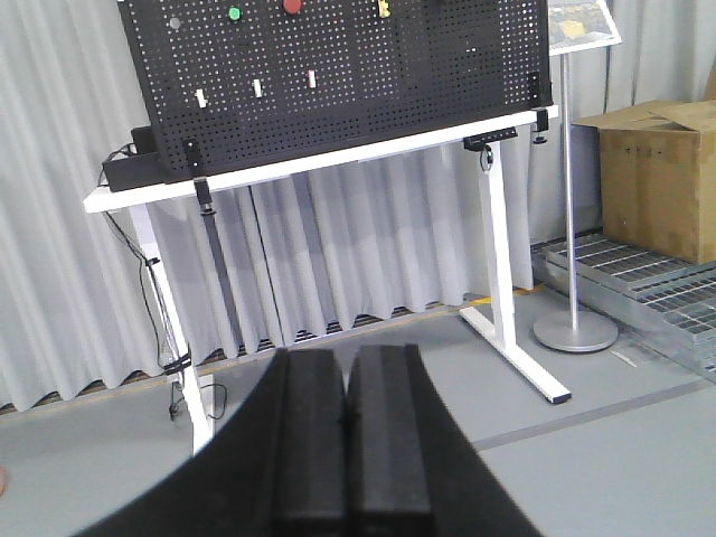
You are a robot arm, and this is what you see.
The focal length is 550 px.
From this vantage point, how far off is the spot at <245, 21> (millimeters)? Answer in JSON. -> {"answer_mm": 1212}
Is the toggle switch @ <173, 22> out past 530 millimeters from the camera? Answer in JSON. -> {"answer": true}
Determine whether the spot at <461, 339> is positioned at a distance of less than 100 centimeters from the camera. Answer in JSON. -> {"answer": false}
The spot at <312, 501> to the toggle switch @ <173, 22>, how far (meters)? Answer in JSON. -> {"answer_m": 1.271}
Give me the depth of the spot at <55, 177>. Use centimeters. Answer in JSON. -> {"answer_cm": 184.2}
